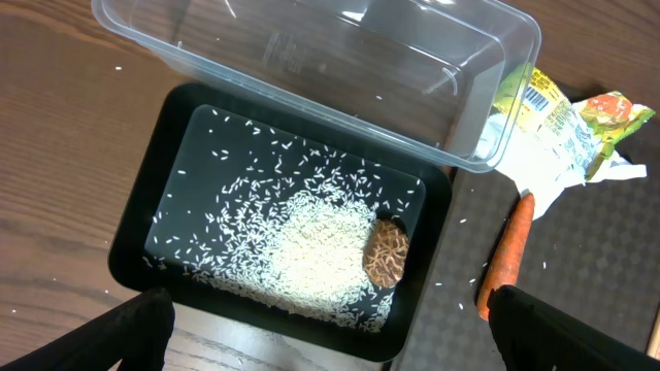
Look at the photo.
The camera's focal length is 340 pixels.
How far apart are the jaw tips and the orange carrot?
29.8 centimeters
